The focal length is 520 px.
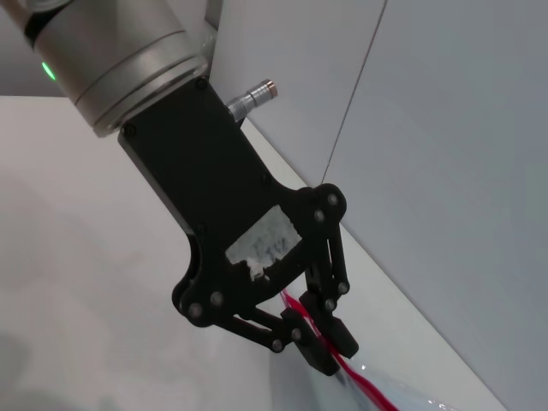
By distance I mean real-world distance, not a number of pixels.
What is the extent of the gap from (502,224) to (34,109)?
0.57m

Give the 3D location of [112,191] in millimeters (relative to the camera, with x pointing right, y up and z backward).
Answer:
(-182, 17, -567)

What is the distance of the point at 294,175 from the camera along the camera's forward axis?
0.71 m

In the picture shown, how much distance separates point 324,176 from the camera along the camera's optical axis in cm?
66.2

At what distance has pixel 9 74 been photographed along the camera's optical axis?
0.74m

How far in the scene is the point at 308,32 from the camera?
0.66 metres

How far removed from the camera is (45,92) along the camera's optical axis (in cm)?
79.8

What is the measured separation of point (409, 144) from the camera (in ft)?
1.73

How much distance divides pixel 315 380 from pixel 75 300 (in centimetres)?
20.7

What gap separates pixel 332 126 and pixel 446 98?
0.18 metres

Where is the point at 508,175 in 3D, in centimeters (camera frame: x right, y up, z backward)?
(19.0, 2.6, -43.6)

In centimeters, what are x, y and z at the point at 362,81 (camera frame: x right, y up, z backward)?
(9.2, 13.9, -58.0)

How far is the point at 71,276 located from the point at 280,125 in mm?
389

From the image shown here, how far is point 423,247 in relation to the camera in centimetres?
52.4

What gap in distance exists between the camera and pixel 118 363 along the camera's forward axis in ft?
1.28

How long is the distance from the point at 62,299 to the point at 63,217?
11.0 centimetres

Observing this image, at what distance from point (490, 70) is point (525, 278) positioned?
17.7 centimetres

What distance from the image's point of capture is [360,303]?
20.43 inches

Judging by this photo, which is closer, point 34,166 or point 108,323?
point 108,323

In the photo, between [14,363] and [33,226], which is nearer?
[14,363]
